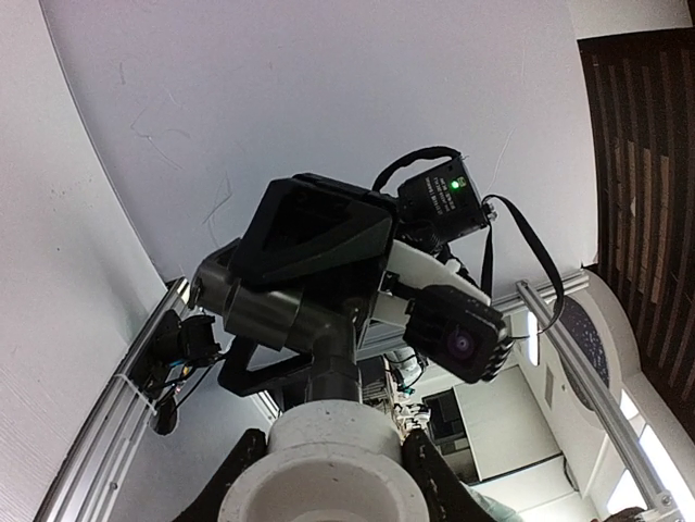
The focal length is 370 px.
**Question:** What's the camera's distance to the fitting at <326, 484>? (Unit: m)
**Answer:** 0.069

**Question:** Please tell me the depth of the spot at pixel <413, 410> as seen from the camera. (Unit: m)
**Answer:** 2.852

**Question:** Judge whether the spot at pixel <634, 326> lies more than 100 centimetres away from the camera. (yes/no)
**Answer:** Yes

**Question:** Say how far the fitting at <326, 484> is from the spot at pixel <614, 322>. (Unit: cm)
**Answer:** 291.4

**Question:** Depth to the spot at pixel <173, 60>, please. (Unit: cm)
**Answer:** 56.6

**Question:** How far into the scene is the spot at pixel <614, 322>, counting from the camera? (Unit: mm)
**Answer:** 2139

